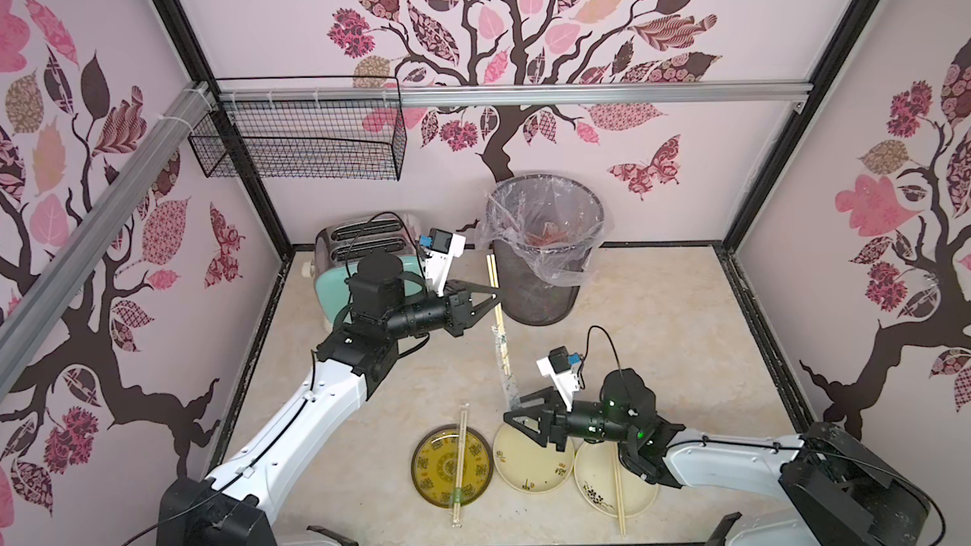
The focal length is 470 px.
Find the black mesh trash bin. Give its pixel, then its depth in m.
(544, 229), 1.094 m
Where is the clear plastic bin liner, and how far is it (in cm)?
(554, 223), 107.0 cm
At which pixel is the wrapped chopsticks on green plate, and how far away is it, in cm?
(462, 437), 88.4 cm
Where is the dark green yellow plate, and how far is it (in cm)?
(435, 456), 88.3 cm
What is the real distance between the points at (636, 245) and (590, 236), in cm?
42.1
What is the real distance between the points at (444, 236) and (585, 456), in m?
0.501
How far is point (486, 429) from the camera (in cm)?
91.6
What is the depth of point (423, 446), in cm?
88.6
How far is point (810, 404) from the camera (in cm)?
100.2
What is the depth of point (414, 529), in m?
0.811
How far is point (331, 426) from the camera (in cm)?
52.1
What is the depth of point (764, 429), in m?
0.927
